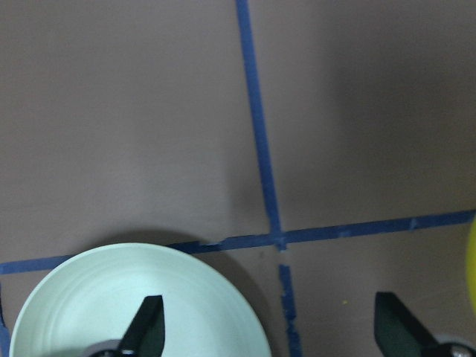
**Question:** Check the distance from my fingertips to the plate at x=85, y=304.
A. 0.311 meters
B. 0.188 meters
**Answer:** B.

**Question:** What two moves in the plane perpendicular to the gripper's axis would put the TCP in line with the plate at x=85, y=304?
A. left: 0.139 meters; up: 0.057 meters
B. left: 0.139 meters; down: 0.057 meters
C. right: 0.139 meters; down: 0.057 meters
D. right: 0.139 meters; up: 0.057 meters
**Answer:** B.

